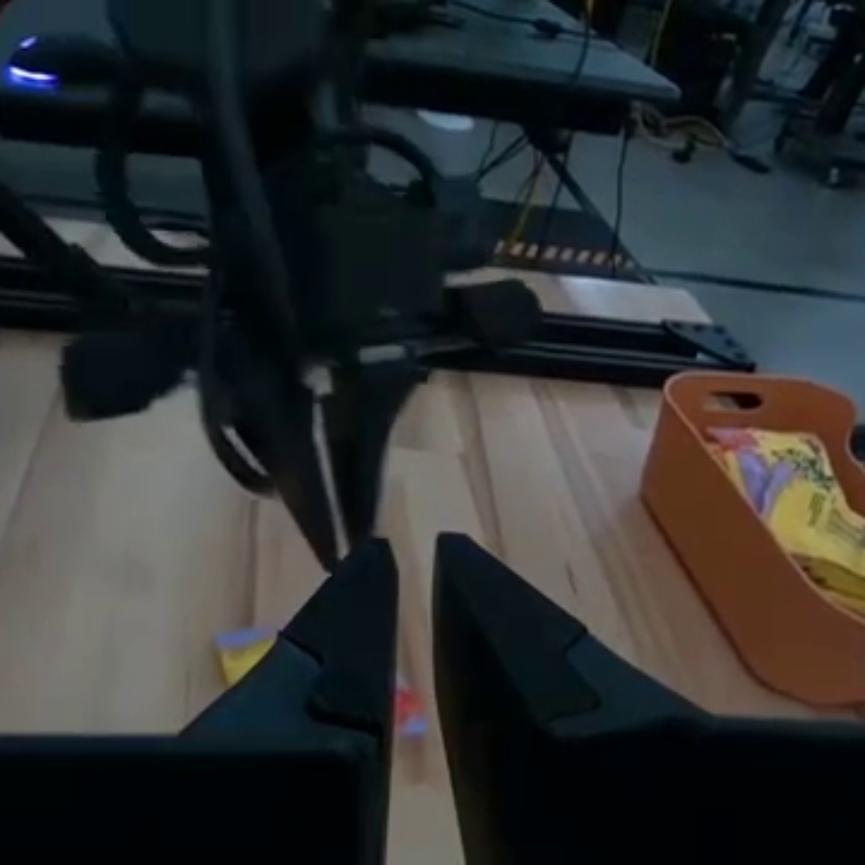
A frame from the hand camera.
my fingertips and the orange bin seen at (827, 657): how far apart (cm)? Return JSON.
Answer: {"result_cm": 36.7}
